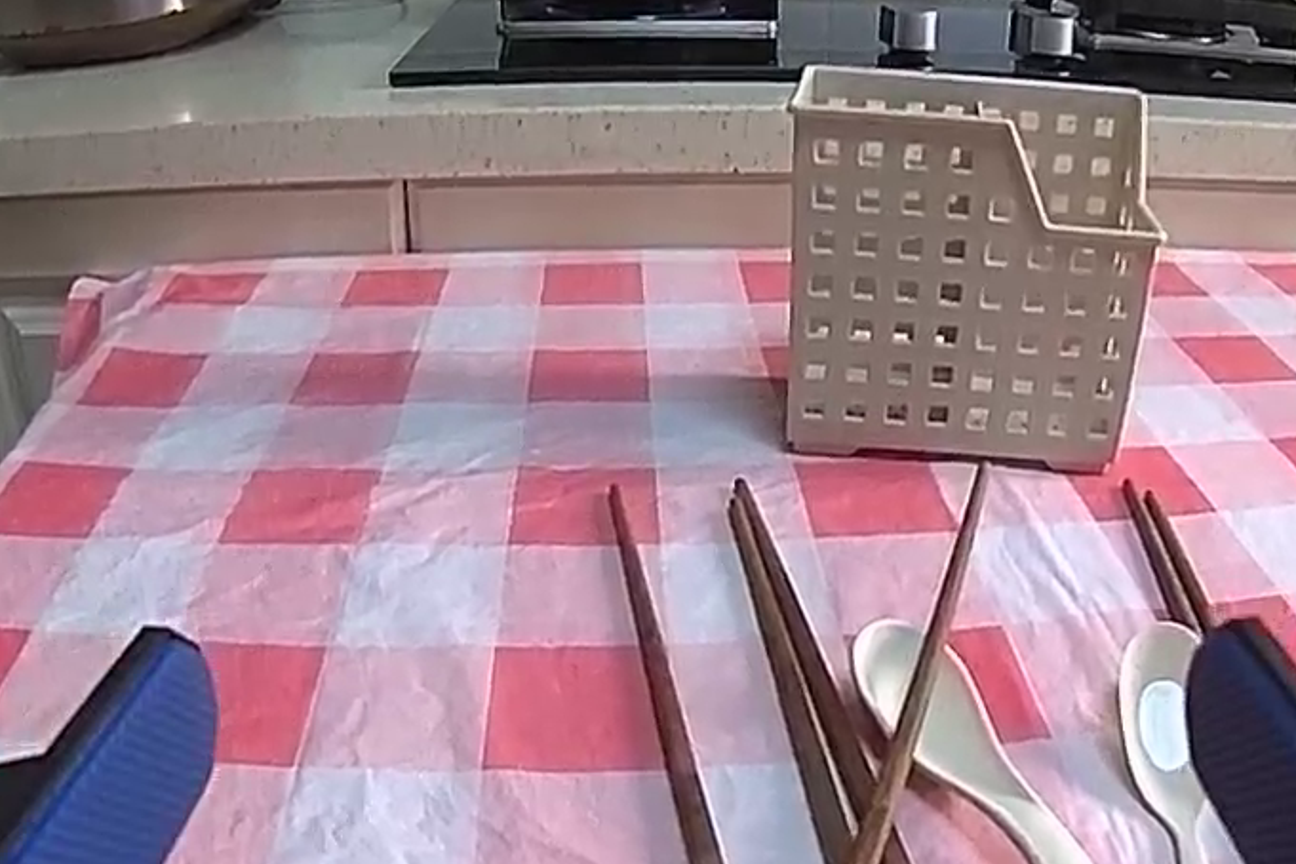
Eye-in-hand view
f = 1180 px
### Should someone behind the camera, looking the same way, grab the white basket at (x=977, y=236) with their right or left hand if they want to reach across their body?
left

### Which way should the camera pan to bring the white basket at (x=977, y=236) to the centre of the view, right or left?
right

